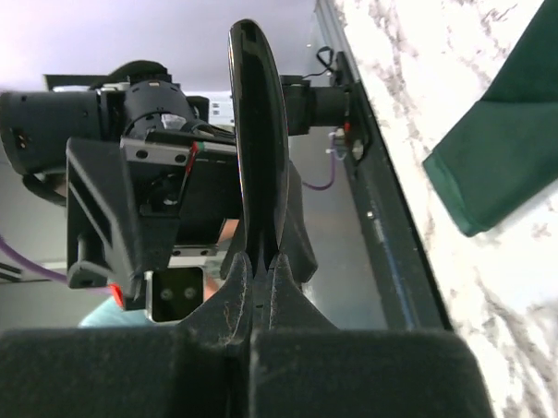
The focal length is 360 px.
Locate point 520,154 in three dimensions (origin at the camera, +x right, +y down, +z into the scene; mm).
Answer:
(160, -36, 238)

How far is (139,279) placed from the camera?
12.7 centimetres

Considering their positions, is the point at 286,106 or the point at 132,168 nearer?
the point at 132,168

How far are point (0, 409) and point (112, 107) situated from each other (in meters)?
0.269

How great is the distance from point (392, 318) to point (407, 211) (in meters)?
0.151

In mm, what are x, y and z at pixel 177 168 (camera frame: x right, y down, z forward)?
(-58, -23, 210)

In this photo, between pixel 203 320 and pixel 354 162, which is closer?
pixel 203 320

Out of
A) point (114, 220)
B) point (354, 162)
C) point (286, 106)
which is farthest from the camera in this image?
point (354, 162)

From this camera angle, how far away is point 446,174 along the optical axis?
31.1 cm

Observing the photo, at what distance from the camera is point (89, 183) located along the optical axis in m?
0.147

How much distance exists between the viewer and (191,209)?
0.717ft

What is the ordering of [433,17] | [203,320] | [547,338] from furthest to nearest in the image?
1. [433,17]
2. [547,338]
3. [203,320]

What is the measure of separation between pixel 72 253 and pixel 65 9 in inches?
26.68

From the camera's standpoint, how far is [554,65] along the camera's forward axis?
215 mm

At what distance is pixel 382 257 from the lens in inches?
19.51

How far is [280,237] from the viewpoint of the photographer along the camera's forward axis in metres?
0.138

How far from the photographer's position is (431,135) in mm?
373

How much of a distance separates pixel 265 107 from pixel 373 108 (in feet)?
1.411

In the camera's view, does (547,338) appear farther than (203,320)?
Yes

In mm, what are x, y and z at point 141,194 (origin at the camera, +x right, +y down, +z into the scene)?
(-80, -9, 211)

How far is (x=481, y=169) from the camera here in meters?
0.273

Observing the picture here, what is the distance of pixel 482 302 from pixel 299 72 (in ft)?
2.329

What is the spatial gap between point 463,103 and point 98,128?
300 mm
